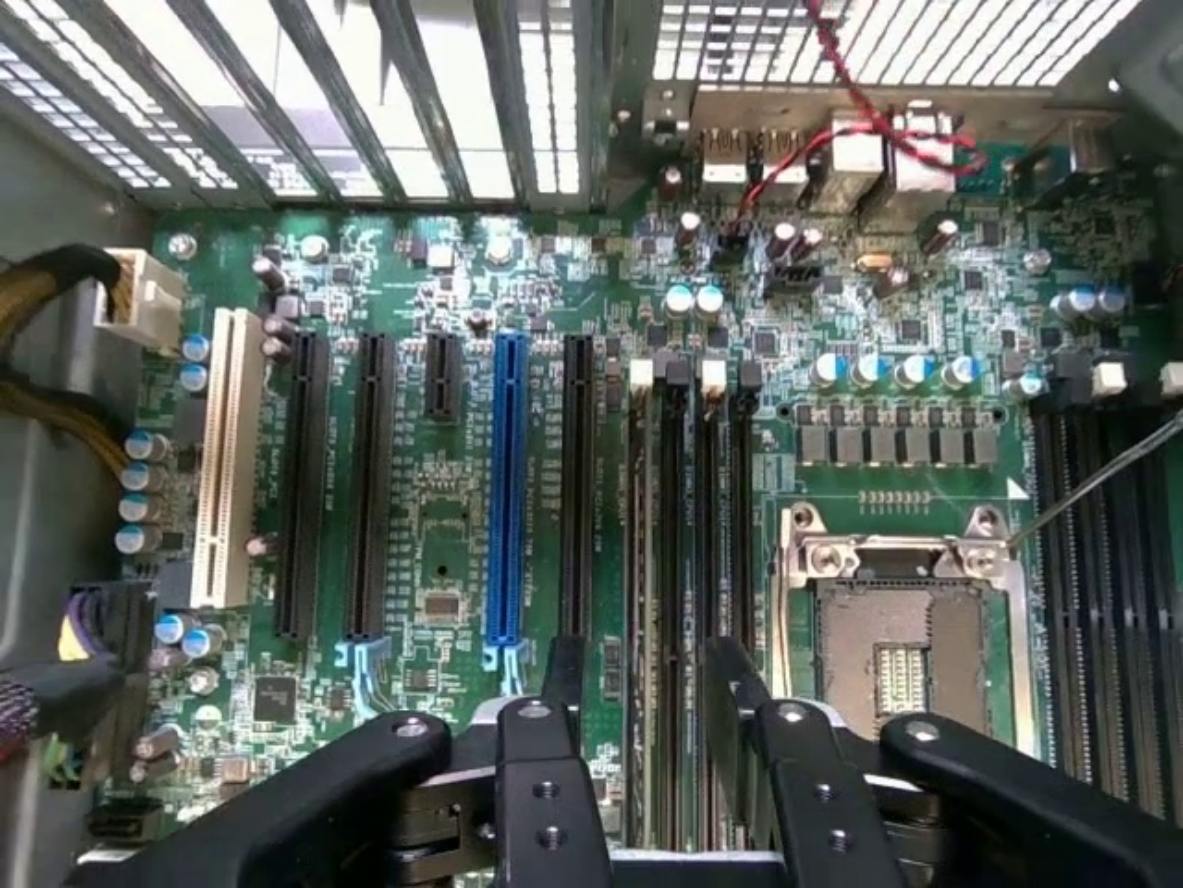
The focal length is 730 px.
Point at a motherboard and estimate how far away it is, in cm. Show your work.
Location: (457, 439)
Opposite edges: (125, 556), (1038, 483)
Apparent size = √((1038 - 125)² + (556 - 483)²) = 916 px
True size ≈ 27.5 cm
Depth = focal length × true size / apparent size = 730 × 27.5 / 916 = 21.9 cm
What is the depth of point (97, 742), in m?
0.191
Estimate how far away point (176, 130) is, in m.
0.188
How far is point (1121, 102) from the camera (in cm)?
20.2
